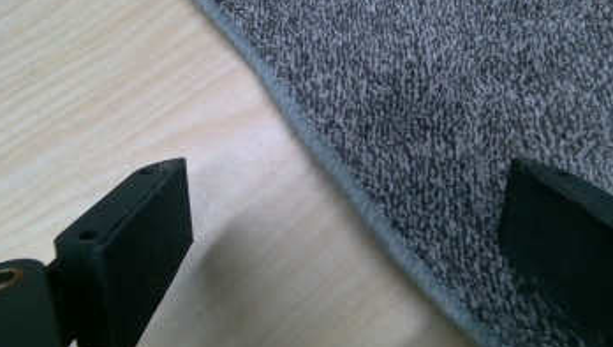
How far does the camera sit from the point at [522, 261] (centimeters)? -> It's 8.4 cm away.
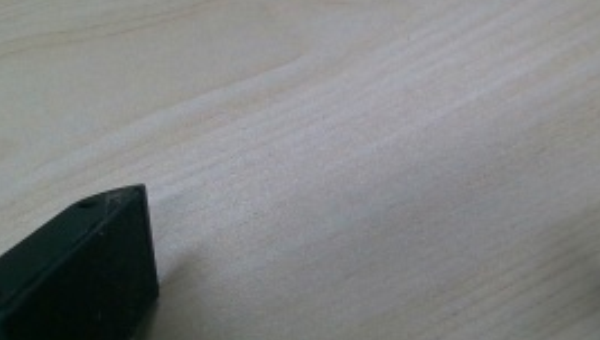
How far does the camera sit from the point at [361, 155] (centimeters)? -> It's 11.3 cm away.
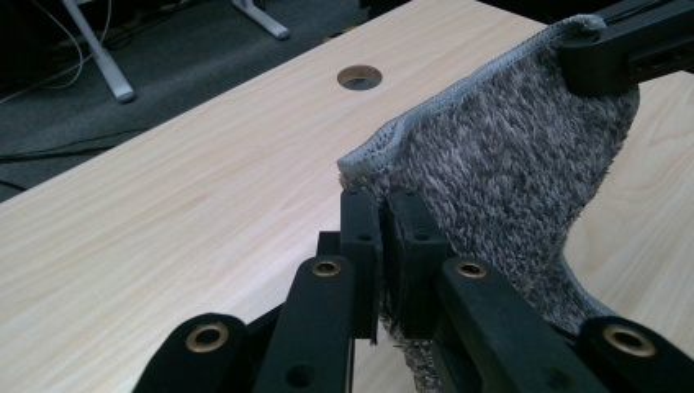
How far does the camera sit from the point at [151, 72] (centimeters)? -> It's 161.4 cm away.
